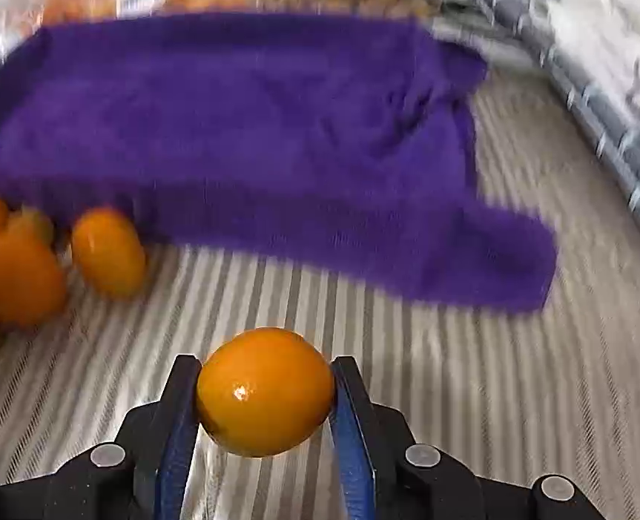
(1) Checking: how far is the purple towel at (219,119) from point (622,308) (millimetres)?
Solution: 250 millimetres
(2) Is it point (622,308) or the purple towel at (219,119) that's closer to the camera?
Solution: Point (622,308)
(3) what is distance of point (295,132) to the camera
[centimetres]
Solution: 25.5 centimetres
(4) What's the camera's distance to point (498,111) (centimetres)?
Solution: 29.5 centimetres
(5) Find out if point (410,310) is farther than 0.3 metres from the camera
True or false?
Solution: False
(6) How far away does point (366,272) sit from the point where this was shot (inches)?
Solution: 7.6 inches
